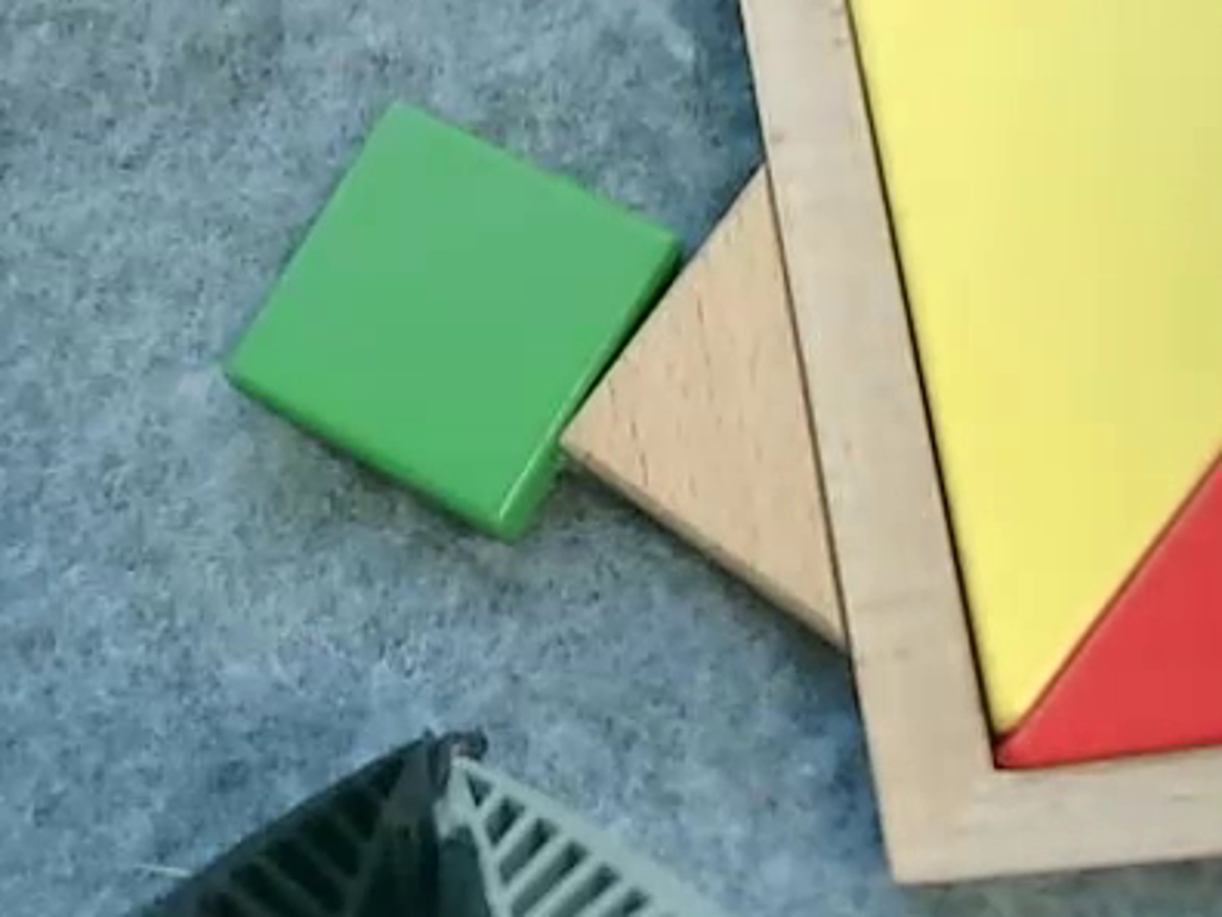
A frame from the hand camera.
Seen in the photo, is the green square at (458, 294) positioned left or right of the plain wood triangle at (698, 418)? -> left
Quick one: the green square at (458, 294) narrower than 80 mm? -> yes
